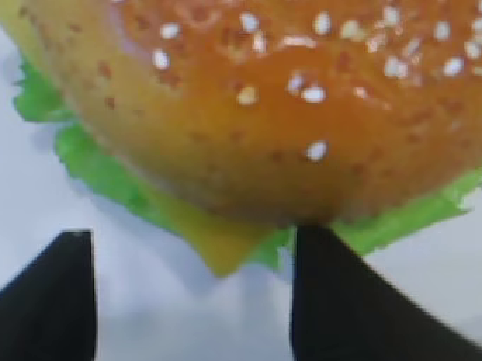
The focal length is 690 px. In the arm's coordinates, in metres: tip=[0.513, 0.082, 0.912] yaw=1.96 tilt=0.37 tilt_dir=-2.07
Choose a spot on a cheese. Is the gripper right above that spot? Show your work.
Cheese: at (219, 240)
Spot straight below the gripper: (217, 265)
Offset right in the picture ≈ 0.000 m
Offset up in the picture ≈ 0.006 m
Picture right, in the arm's axes = (cos(yaw), sin(yaw)) = (cos(1.96), sin(1.96)) = (-0.379, 0.925)
Picture up, in the arm's axes = (-sin(yaw), cos(yaw)) = (-0.925, -0.379)
Move = offset right × picture right + offset up × picture up = 0.000 × (-0.379, 0.925) + 0.006 × (-0.925, -0.379) = (-0.006, -0.002) m
Goal = tip + move = (0.513, 0.082) + (-0.006, -0.002) = (0.507, 0.080) m
Distance to move = √((-0.006)² + (-0.002)²) = 0.006 m
Lined up (within 0.02 m)? 0.006 < 0.02, so yes
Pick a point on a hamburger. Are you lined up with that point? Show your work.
Hamburger: at (316, 24)
Spot straight below the gripper: (217, 265)
Offset right in the picture ≈ 0.023 m
Offset up in the picture ≈ 0.047 m
Picture right, in the arm's axes = (cos(yaw), sin(yaw)) = (cos(1.96), sin(1.96)) = (-0.379, 0.925)
Picture up, in the arm's axes = (-sin(yaw), cos(yaw)) = (-0.925, -0.379)
Move = offset right × picture right + offset up × picture up = 0.023 × (-0.379, 0.925) + 0.047 × (-0.925, -0.379) = (-0.052, 0.003) m
Goal = tip + move = (0.513, 0.082) + (-0.052, 0.003) = (0.461, 0.085) m
Distance to move = √((-0.052)² + 0.003²) = 0.052 m
Lined up (within 0.02 m)? 0.052 ≥ 0.02, so no
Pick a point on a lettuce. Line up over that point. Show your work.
Lettuce: at (90, 166)
Spot straight below the gripper: (217, 265)
Offset right in the picture ≈ -0.032 m
Offset up in the picture ≈ 0.021 m
Picture right, in the arm's axes = (cos(yaw), sin(yaw)) = (cos(1.96), sin(1.96)) = (-0.379, 0.925)
Picture up, in the arm's axes = (-sin(yaw), cos(yaw)) = (-0.925, -0.379)
Move = offset right × picture right + offset up × picture up = -0.032 × (-0.379, 0.925) + 0.021 × (-0.925, -0.379) = (-0.007, -0.038) m
Goal = tip + move = (0.513, 0.082) + (-0.007, -0.038) = (0.506, 0.044) m
Distance to move = √((-0.007)² + (-0.038)²) = 0.039 m
Lined up already (within 0.02 m)? 0.039 ≥ 0.02, so no
